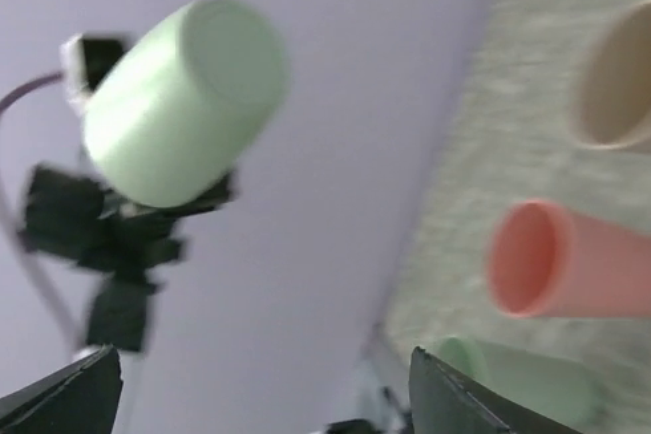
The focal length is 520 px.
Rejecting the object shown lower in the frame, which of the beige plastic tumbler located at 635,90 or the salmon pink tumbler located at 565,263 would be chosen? The beige plastic tumbler.
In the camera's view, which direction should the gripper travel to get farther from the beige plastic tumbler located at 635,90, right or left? Left.
